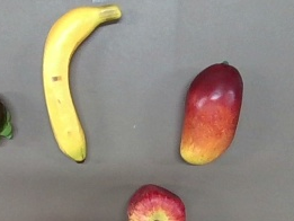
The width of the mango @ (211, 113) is 6.1cm.
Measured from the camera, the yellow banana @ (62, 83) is 50.2cm away.
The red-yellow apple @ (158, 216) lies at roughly 49.7cm from the camera.
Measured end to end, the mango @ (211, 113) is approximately 11.5cm.
